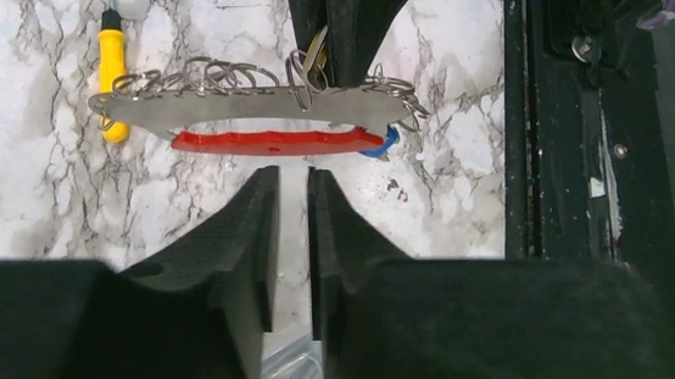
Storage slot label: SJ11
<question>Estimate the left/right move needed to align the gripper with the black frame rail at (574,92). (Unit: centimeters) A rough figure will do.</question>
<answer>Something like 24 cm to the right.</answer>
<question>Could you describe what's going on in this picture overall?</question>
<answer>Dark gripper fingers reach in from the bottom over a white, grey-veined marbled surface, while another dark tool touches a metal piece with many small wire rings and a red strip below it. A yellow-handled tool lies to the left, and dark, scuffed equipment runs down the right side.</answer>
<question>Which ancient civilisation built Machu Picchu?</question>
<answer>Machu Picchu was built by the Inca in the 15th century.</answer>
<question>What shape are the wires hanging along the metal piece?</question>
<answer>Curved loops or rings</answer>
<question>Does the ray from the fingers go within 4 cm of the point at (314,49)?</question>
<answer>yes</answer>
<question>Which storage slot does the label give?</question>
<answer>Slot SJ11</answer>
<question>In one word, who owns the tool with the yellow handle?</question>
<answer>Unknown</answer>
